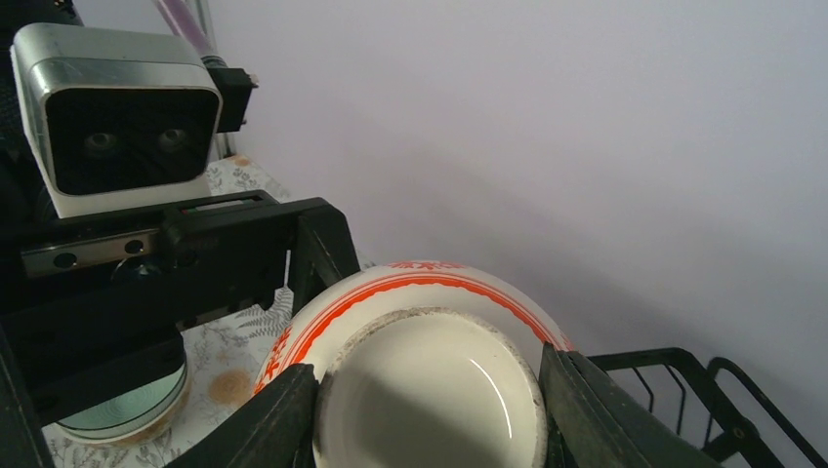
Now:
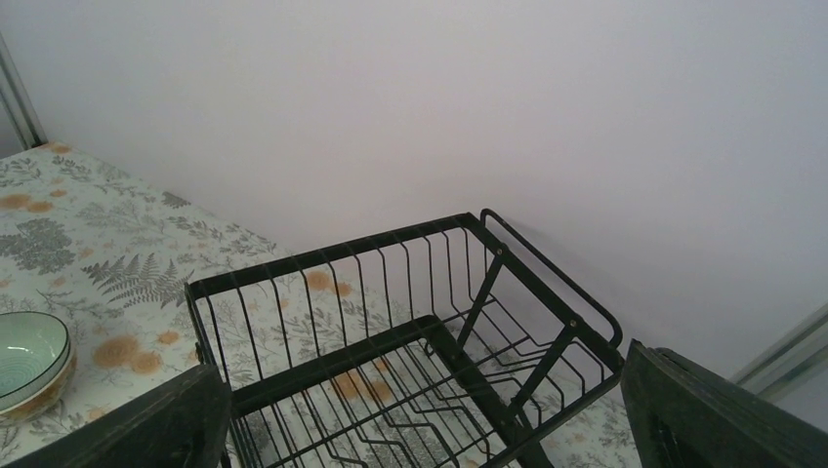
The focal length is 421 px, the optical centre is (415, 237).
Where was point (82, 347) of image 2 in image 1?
[203, 373]
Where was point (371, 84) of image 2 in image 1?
[562, 138]
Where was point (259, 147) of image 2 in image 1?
[411, 191]
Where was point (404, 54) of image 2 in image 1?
[620, 104]
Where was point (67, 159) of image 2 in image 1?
[245, 172]
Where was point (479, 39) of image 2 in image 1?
[759, 91]
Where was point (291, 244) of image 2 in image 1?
hidden
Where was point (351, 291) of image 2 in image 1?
hidden
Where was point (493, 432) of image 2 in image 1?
out of view
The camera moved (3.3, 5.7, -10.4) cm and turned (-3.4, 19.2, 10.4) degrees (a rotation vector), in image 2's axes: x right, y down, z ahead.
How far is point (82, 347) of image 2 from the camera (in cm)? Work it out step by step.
In image 1: (203, 373)
Lens distortion: small
Corrected for the turn = (203, 373) rotated by (3.4, -19.2, -10.4) degrees = (27, 436)
Parallax in y = 436 - 347 = 89 px
Pixels from centre = 436 - 237 = 199 px
Depth = (focal length · move down - pixels from centre · move ahead) / parallax = (421 · 5.7 - 199 · (-10.4)) / 89 = (2399.7 - (-2069.6)) / 89 = 4469.3 / 89 = 50.2 cm
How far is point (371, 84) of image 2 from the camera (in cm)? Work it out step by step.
In image 1: (562, 138)
Lens distortion: small
Corrected for the turn = (562, 138) rotated by (3.4, -19.2, -10.4) degrees = (396, 105)
Parallax in x = 396 - 371 = 25 px
Pixels from centre = 396 - 415 = -19 px
Depth = (focal length · move right - pixels from centre · move ahead) / parallax = (421 · 3.3 - (-19) · (-10.4)) / 25 = (1389.3 - 197.6) / 25 = 1191.7 / 25 = 47.7 cm
